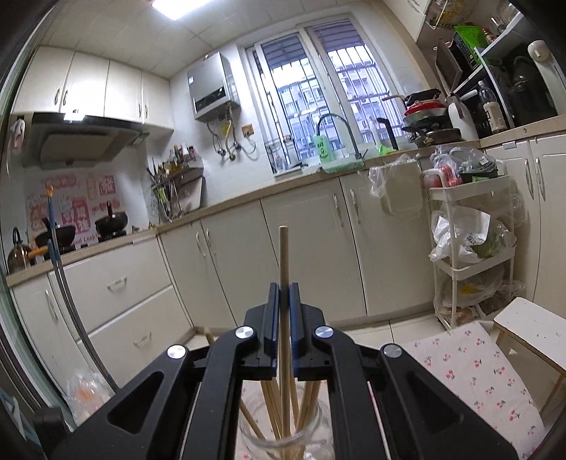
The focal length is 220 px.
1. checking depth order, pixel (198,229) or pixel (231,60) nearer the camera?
pixel (198,229)
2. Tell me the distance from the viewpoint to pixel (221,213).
1.06 meters
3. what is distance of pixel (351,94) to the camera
1.32 meters
